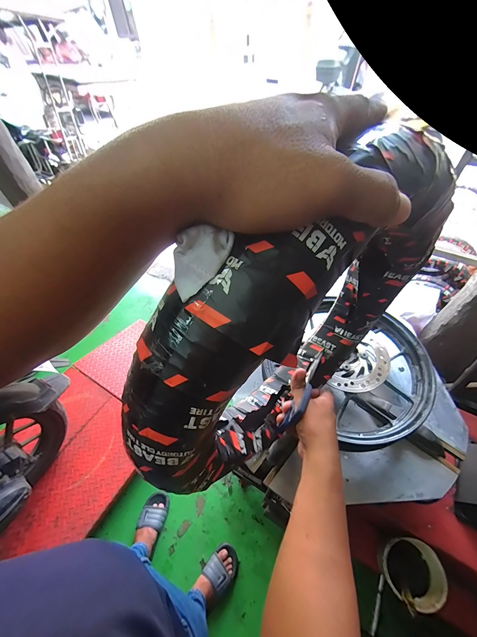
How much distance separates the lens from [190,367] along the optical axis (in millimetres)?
154

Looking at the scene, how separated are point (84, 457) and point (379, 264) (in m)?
1.394

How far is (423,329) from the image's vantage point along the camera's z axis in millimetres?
1127

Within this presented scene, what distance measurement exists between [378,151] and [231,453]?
0.347 m

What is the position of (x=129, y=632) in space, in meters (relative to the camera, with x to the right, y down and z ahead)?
(-0.106, 0.305, 0.253)

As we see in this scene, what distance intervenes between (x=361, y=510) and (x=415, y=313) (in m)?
0.779

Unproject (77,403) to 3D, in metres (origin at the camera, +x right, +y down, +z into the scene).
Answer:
(-0.818, 0.429, 1.320)

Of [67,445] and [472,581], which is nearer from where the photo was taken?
[472,581]

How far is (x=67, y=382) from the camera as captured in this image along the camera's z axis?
1089 millimetres

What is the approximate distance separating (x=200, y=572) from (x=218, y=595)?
0.116m

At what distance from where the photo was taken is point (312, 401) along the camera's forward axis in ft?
1.384

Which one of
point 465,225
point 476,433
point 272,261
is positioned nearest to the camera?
point 272,261

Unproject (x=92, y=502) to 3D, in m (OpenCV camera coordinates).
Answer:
(-0.596, 0.749, 1.061)

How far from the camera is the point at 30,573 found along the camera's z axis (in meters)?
0.251

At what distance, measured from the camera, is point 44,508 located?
105.1cm

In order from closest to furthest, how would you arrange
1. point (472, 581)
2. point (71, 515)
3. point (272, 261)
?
point (272, 261), point (472, 581), point (71, 515)

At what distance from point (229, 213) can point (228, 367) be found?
0.280 ft

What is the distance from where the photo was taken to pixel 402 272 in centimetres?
37.8

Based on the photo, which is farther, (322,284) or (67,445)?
(67,445)

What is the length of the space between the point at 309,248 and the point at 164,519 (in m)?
1.387

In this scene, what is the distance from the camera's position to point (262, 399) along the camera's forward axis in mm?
480

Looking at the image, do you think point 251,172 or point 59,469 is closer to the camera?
point 251,172

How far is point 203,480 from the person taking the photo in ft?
0.965
